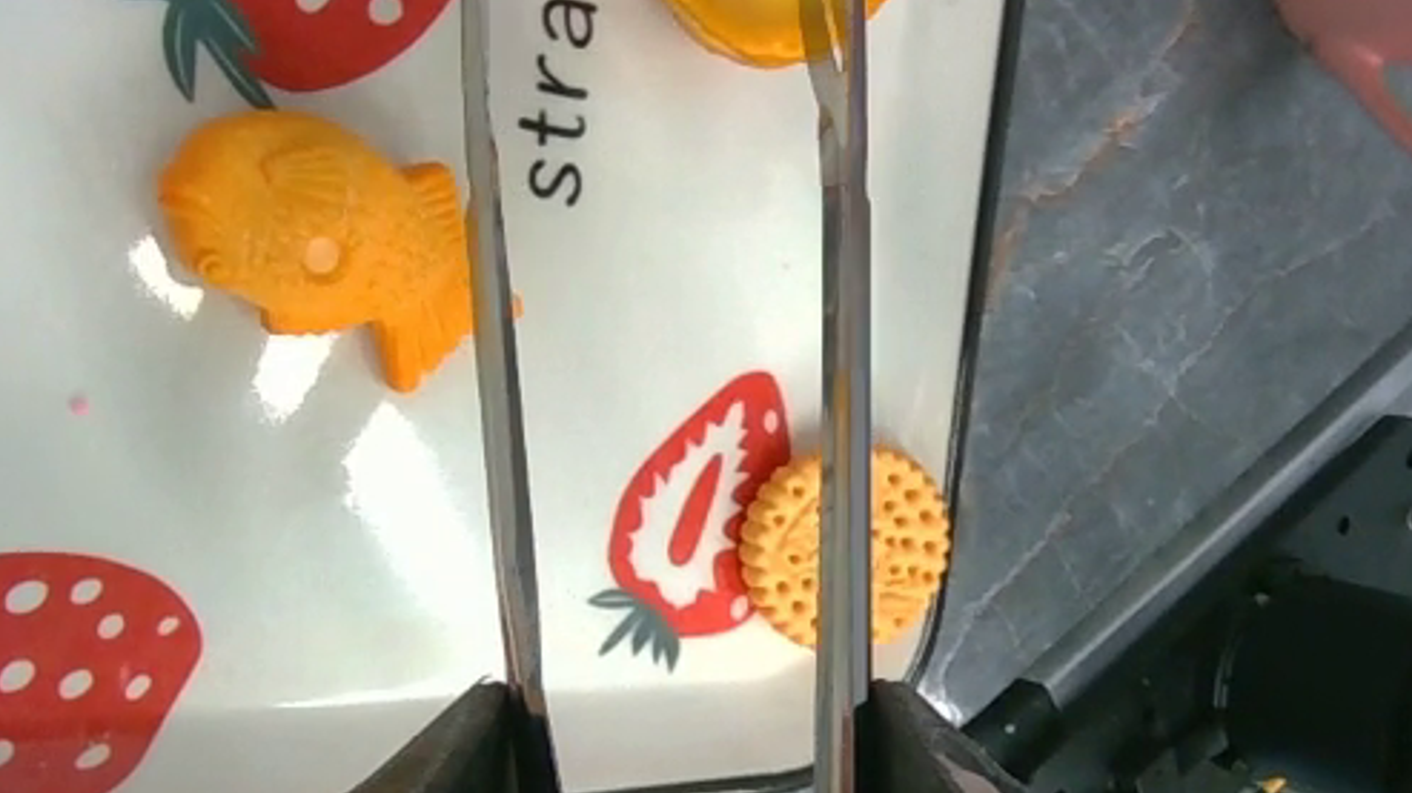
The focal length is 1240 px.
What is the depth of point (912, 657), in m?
0.30
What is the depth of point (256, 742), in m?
0.23
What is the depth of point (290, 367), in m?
0.22
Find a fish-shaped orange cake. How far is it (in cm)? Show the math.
Position in the image: (316, 230)
Endpoints: (171, 161), (467, 300)
Size in the image = sqrt((467 - 171)^2 + (300 - 161)^2) = 327 px
Physical size ≈ 5.2 cm
Distance = focal length * physical size / size in the image = 1240 * 5.2 / 327 = 19.7 cm
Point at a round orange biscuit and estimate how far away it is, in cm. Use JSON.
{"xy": [909, 508], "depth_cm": 27.7}
